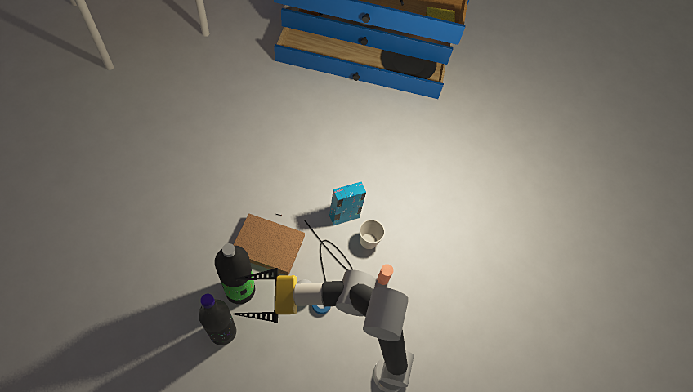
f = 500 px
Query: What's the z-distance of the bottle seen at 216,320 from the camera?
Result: about 1.22 m
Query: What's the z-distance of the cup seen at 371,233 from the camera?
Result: about 1.60 m
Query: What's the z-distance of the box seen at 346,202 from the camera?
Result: about 1.50 m
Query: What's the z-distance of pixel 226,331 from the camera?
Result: about 1.31 m
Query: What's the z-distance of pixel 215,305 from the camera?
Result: about 1.18 m
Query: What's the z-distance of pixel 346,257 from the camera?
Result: about 1.56 m
